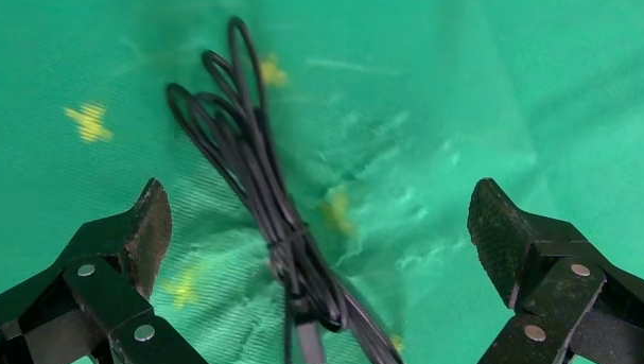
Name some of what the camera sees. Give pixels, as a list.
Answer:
- wire (248, 148)

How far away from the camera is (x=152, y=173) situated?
18.0 cm

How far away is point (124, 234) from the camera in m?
0.112

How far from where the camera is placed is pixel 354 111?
208 millimetres

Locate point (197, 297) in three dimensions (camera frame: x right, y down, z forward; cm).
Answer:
(-5.1, 4.8, 18.9)

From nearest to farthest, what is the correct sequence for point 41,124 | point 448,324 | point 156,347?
point 156,347
point 41,124
point 448,324

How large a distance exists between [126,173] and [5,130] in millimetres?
46

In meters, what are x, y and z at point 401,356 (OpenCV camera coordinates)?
(0.036, 0.080, 0.219)

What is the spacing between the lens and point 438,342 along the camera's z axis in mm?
225

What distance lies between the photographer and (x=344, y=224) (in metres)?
0.208

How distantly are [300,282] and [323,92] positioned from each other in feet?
0.272

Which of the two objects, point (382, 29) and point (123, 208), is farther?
point (382, 29)

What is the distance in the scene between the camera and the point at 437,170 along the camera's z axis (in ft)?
0.730

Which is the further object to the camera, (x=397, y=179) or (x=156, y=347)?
(x=397, y=179)

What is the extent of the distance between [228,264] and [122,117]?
74 millimetres

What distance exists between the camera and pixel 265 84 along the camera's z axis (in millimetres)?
194

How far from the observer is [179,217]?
0.609 ft

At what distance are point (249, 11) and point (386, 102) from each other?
7.3 centimetres
